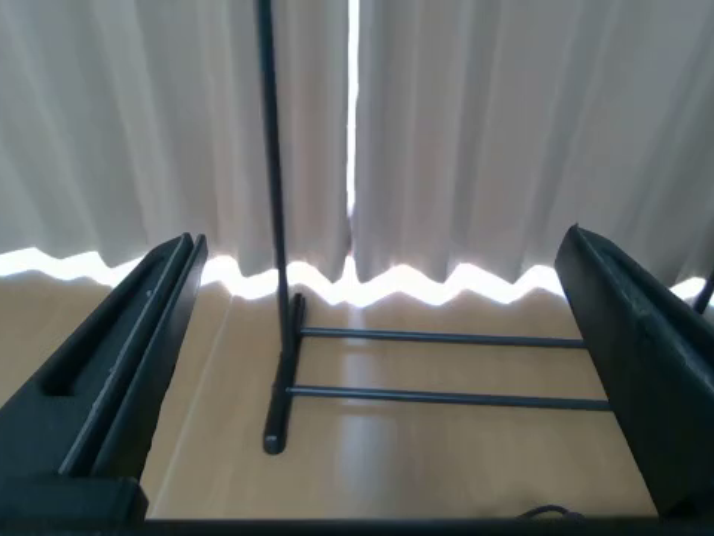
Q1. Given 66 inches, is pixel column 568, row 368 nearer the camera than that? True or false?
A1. True

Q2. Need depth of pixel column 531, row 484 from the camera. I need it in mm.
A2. Roughly 732 millimeters

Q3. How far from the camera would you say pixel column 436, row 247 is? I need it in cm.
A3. Roughly 104.0 centimeters

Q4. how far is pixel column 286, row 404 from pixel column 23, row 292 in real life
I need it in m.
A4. Roughly 0.656 meters

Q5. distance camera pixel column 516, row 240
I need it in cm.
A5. Roughly 101.3 centimeters

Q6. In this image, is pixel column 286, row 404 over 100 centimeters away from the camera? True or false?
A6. False

